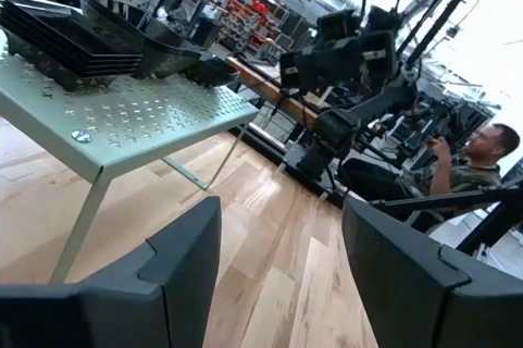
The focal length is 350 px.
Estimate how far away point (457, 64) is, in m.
3.287
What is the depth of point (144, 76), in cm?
31.7
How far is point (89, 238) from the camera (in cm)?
30.1
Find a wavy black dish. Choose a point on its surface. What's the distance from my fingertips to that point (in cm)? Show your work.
Where the fingertips would meet: at (289, 217), depth: about 11.0 cm
Wavy black dish: at (169, 59), depth: about 32.3 cm
Ahead = object depth - fingertip depth = 32.3 - 11.0 = 21.3 cm
Right of the fingertips: about -9.1 cm
Down from the fingertips: about -10.7 cm
Distance = sqrt(ahead^2 + right^2 + down^2) = sqrt(21.3^2 + (-9.1)^2 + (-10.7)^2) = 25.5 cm
